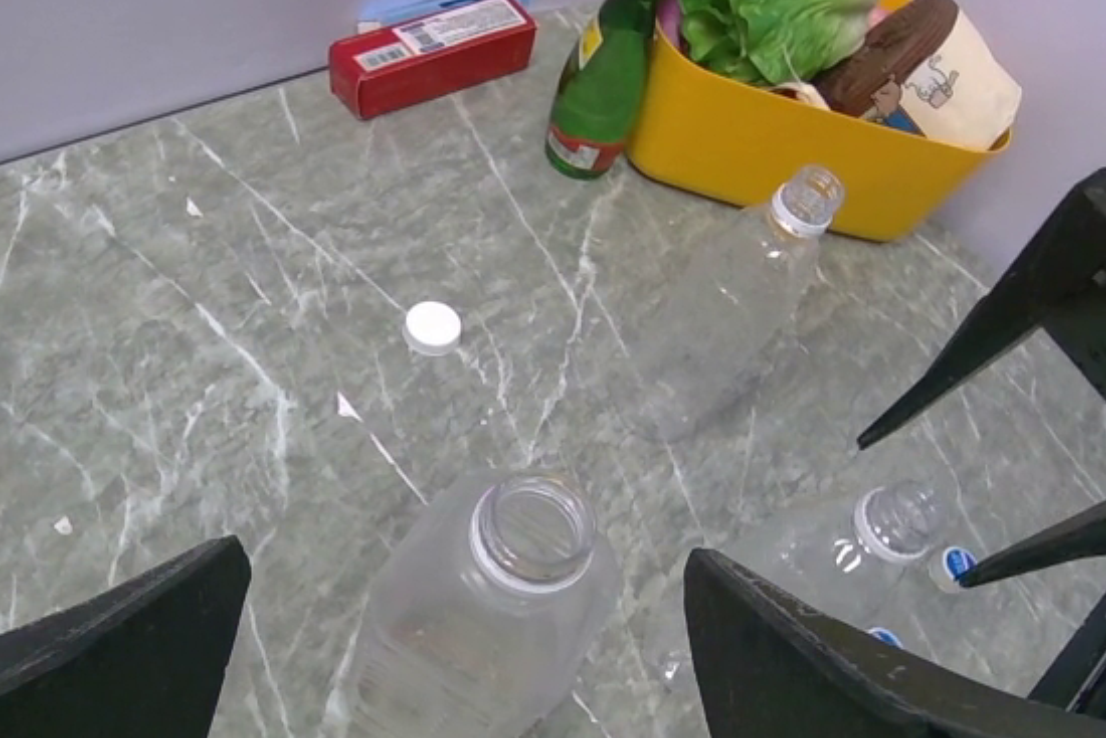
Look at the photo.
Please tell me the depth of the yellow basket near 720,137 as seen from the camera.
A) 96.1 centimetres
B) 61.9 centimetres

B

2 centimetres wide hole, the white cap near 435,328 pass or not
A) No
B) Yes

A

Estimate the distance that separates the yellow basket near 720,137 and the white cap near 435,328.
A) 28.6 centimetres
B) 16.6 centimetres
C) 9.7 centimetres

A

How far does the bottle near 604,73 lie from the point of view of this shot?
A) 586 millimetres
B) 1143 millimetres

A

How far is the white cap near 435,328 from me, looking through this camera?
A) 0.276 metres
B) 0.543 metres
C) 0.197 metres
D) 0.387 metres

B

